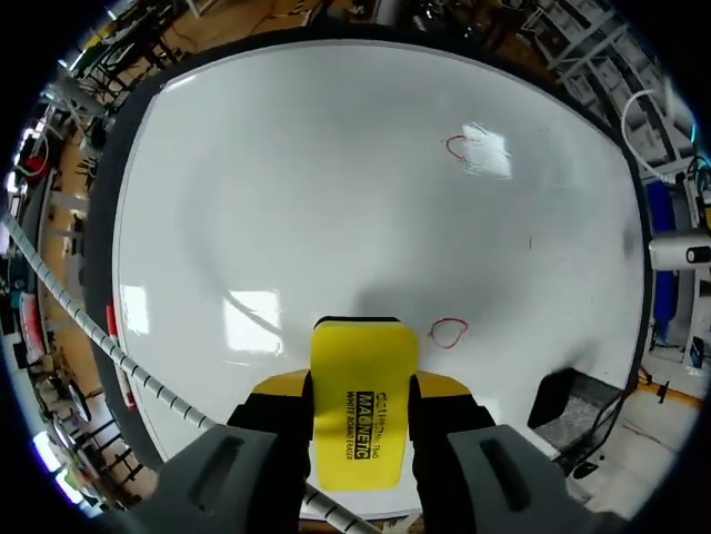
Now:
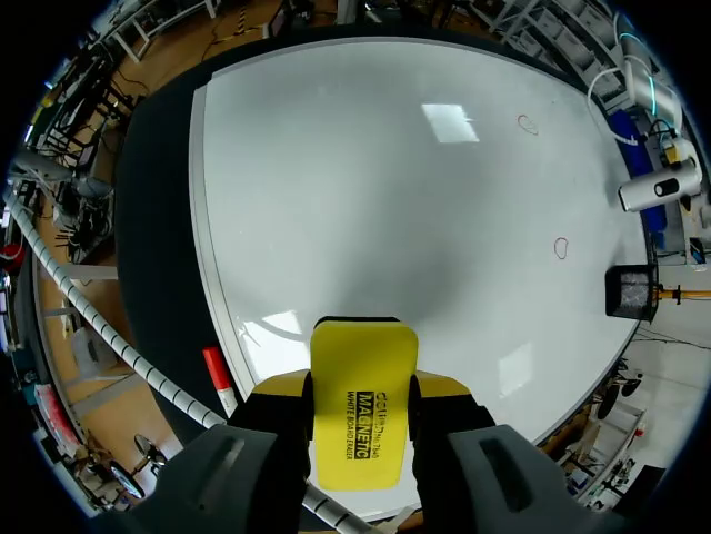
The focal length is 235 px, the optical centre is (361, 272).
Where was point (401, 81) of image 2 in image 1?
[288, 94]
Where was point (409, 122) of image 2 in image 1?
[263, 145]
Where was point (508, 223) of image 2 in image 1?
[340, 280]
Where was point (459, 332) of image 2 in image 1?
[243, 373]
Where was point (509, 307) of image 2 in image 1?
hidden
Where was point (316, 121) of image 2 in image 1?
[193, 145]
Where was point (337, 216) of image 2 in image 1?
[173, 236]
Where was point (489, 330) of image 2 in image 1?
hidden
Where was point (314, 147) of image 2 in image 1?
[182, 171]
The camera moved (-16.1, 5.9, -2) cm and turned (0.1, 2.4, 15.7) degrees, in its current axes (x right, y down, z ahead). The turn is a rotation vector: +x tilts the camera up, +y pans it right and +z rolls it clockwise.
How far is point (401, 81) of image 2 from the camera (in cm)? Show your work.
Same point in image 1: (288, 94)
Lens distortion: too large to triangulate
Depth ≈ 18.4 cm
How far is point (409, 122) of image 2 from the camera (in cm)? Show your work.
Same point in image 1: (263, 145)
Lens distortion: too large to triangulate
Depth ≈ 18.3 cm
